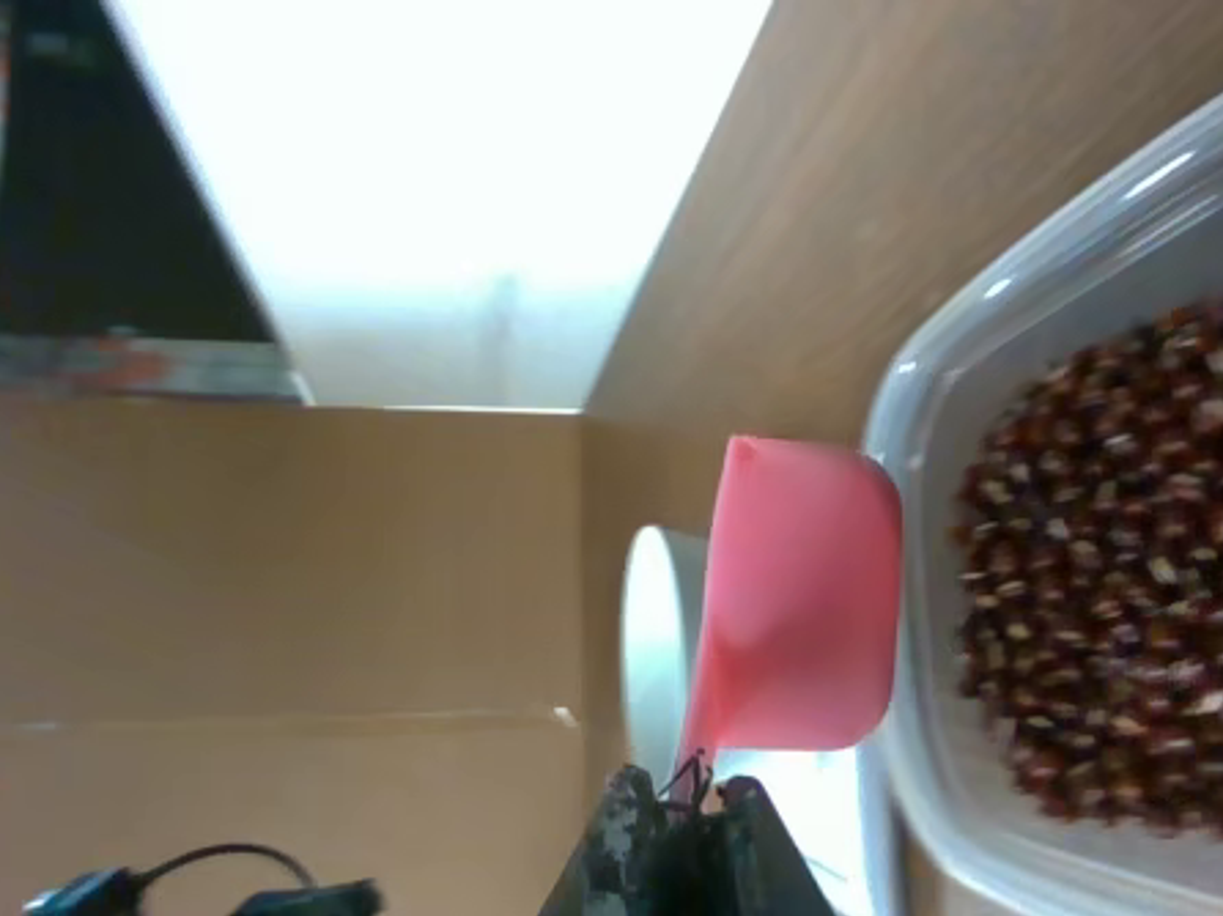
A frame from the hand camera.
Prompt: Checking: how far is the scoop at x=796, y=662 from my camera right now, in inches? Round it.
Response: Its depth is about 4 in.

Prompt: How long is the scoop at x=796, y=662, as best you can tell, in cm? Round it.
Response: Around 4 cm, longest side.

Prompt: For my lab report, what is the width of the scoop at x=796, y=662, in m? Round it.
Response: Around 0.02 m across.

